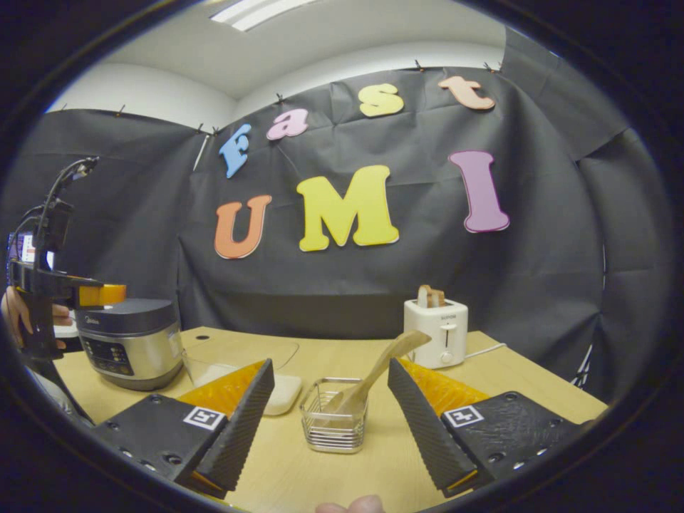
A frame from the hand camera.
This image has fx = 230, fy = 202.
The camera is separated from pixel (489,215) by 0.588 meters.
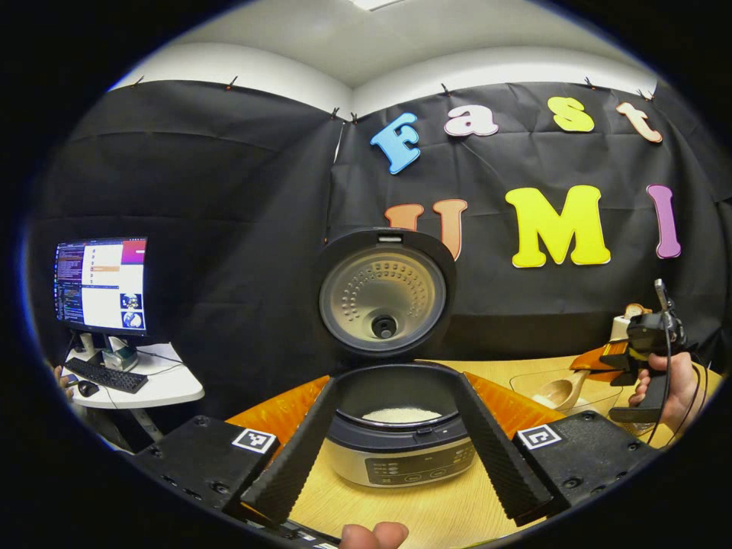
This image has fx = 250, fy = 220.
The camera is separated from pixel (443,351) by 0.733 meters.
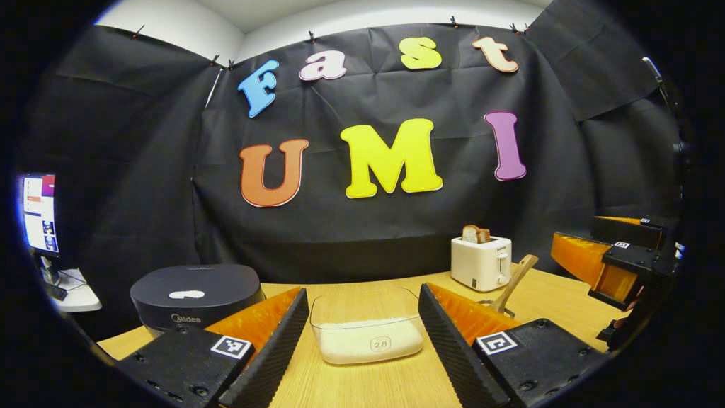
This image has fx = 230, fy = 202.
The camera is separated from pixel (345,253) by 0.742 meters.
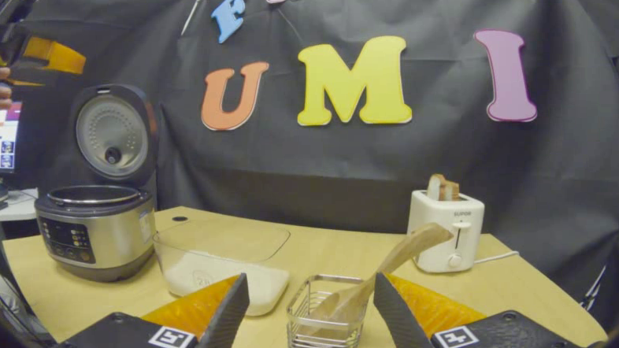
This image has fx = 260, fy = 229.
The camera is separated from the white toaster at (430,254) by 0.437 meters.
